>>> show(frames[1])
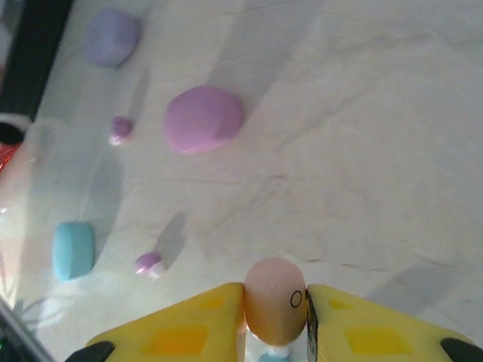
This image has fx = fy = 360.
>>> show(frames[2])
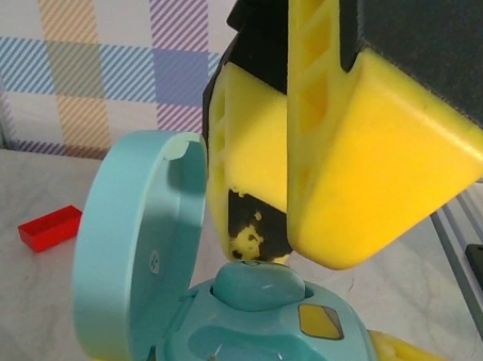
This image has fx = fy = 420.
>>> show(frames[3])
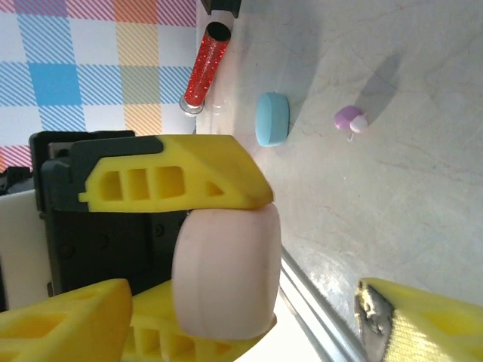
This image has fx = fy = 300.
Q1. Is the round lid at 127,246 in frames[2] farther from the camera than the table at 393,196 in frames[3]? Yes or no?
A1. No.

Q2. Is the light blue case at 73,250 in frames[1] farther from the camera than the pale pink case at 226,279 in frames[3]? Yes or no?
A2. Yes.

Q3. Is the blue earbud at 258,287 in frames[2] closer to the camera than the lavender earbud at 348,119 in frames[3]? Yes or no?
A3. Yes.

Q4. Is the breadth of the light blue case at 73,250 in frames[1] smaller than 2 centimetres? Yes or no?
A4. No.

